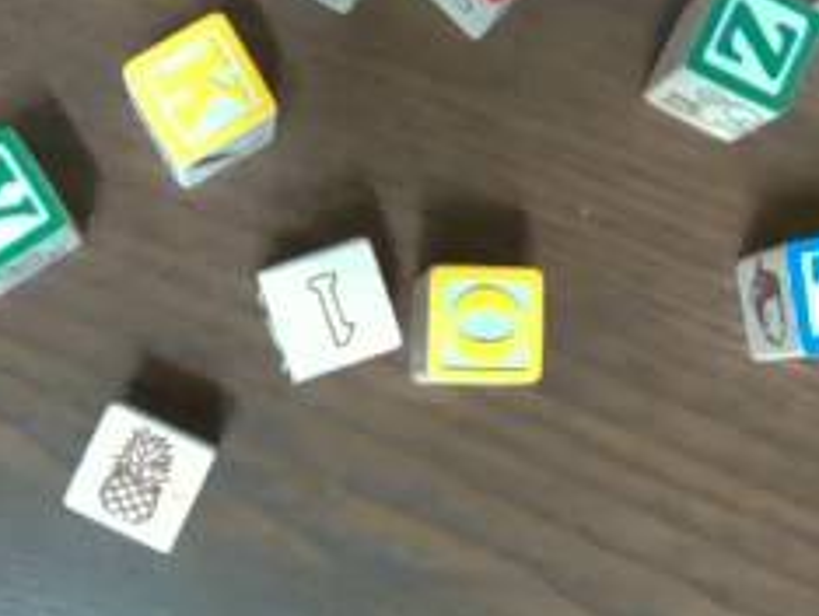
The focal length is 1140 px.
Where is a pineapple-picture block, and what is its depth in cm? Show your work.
Position in the image: (134, 488)
Edges: (115, 527), (166, 423)
Span in pixels = √((166 - 115)² + (527 - 423)²) = 116 px
True span ≈ 3.0 cm
Distance from the camera = focal length × true span / span in pixels = 1140 × 3.0 / 116 = 29.5 cm
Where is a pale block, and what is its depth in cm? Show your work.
Position in the image: (327, 306)
Edges: (270, 329), (387, 290)
Span in pixels = √((387 - 270)² + (329 - 290)²) = 123 px
True span ≈ 3.1 cm
Distance from the camera = focal length × true span / span in pixels = 1140 × 3.1 / 123 = 28.7 cm
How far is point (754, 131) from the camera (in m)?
0.33
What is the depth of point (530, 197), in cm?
32.4
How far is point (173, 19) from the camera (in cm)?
31.9
